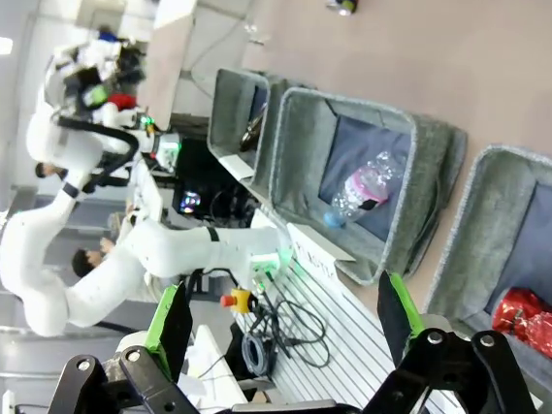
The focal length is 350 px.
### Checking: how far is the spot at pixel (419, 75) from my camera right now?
about 471 millimeters

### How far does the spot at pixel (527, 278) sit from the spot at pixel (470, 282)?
about 72 millimeters

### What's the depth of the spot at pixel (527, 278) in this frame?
about 322 millimeters

